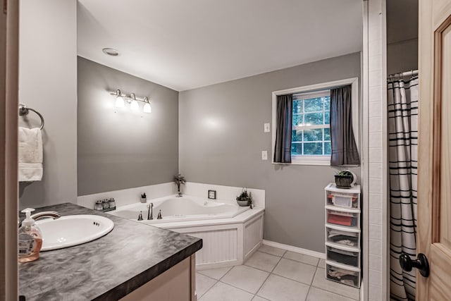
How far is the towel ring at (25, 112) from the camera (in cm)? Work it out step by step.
Edges: (18, 107), (44, 124)
True span ≈ 20.0 cm
Apparent span = √((44 - 18)² + (124 - 107)²) = 31 px
Focal length ≈ 210 px
Distance from the camera = focal length × true span / apparent span = 210 × 20.0 / 31 = 135.5 cm
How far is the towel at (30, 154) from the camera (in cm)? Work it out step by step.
Edges: (30, 128), (30, 181)
True span ≈ 33.9 cm
Apparent span = 181 - 128 = 53 px
Distance from the camera = focal length × true span / apparent span = 210 × 33.9 / 53 = 134.3 cm
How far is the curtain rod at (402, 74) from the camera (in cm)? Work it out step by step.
Edges: (387, 77), (418, 72)
True span ≈ 21.7 cm
Apparent span = √((418 - 387)² + (77 - 72)²) = 31 px
Distance from the camera = focal length × true span / apparent span = 210 × 21.7 / 31 = 147.0 cm
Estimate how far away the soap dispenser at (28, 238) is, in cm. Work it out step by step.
Edges: (30, 208), (30, 261)
True span ≈ 19.5 cm
Apparent span = 261 - 208 = 53 px
Distance from the camera = focal length × true span / apparent span = 210 × 19.5 / 53 = 77.3 cm
